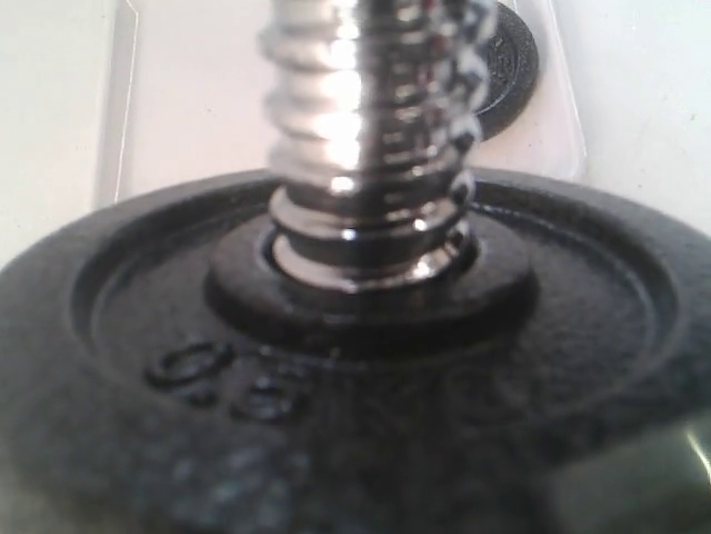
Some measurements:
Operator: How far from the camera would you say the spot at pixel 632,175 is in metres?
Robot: 0.271 m
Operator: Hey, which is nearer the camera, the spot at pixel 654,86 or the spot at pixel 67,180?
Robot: the spot at pixel 654,86
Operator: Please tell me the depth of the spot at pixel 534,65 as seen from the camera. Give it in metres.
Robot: 0.304 m
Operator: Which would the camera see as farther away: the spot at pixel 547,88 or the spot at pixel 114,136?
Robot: the spot at pixel 114,136
